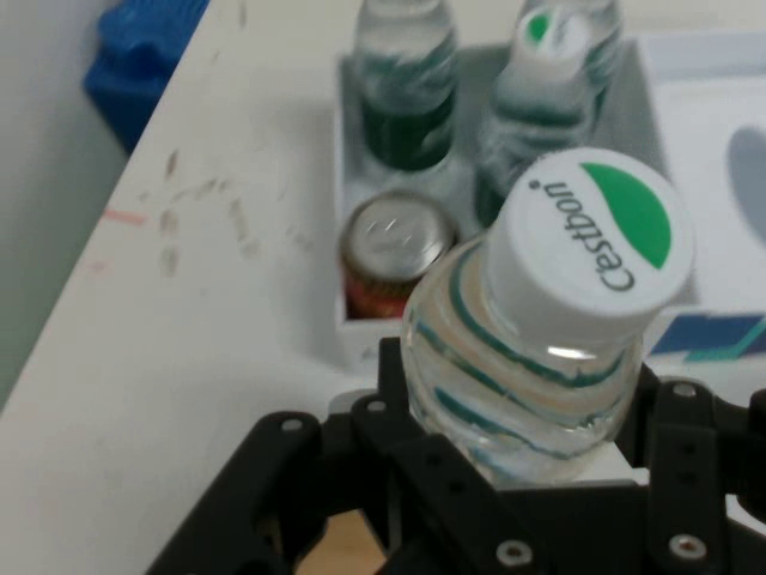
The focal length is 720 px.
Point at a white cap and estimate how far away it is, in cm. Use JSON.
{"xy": [595, 249], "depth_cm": 13.0}
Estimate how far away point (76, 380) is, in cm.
46.2
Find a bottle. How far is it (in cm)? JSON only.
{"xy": [527, 370], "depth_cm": 14.6}
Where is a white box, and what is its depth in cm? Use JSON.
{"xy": [359, 336], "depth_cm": 38.8}
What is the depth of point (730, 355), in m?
0.428
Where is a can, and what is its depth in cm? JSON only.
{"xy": [390, 256], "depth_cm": 35.6}
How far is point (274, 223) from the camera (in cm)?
50.2
